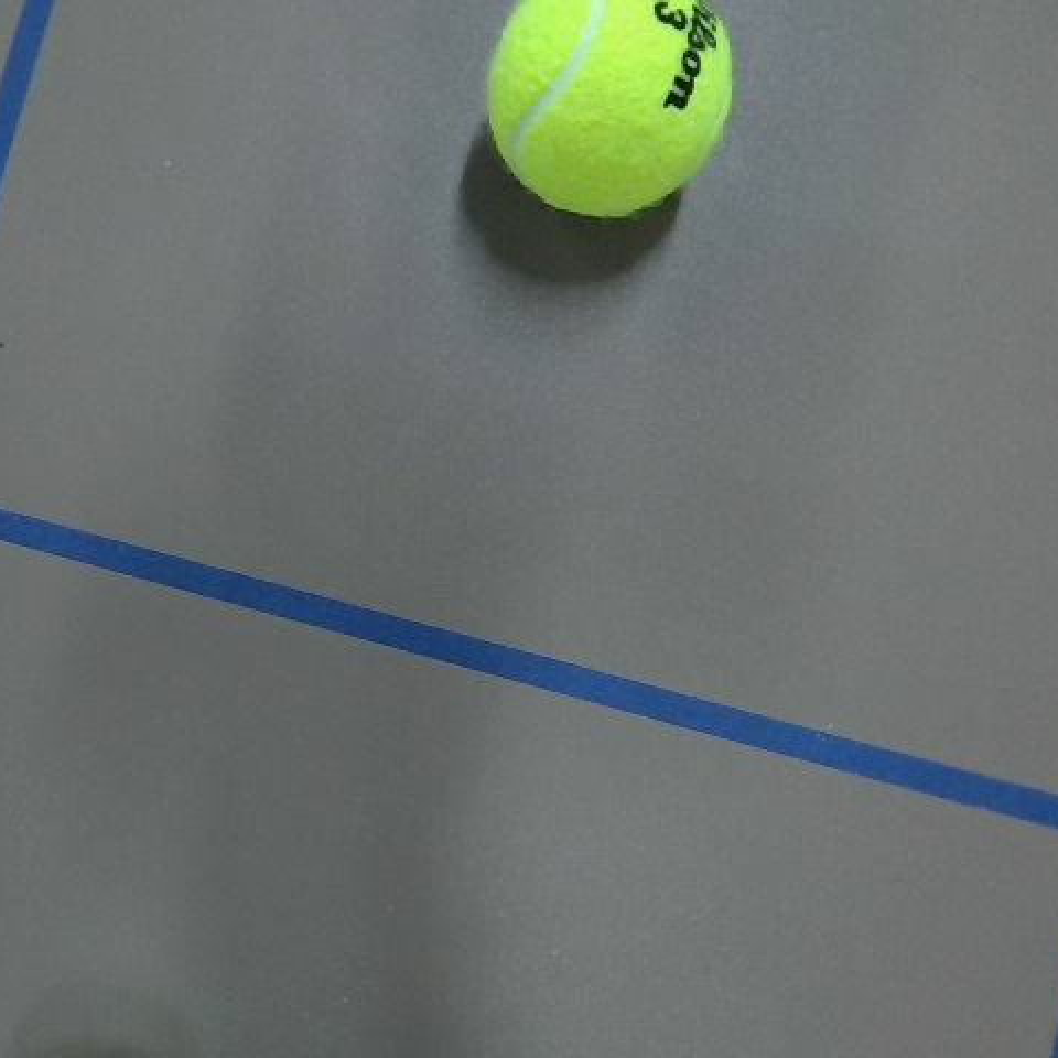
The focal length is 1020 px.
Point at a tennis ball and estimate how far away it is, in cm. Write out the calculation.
Pixel: (607, 89)
Edge pixels: (488, 109), (728, 109)
Size in pixels = 728 - 488 = 240 px
Real size ≈ 6.6 cm
Depth = focal length · real size / size in pixels = 1020 · 6.6 / 240 = 28.1 cm
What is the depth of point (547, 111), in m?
0.278
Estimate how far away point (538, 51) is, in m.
0.275
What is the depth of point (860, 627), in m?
0.319
